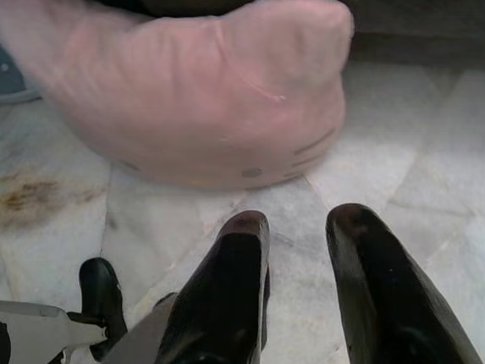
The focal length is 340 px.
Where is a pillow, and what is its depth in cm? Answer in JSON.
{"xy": [203, 84], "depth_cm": 36.7}
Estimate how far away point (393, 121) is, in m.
0.623
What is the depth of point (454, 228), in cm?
60.0
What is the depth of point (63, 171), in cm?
69.8
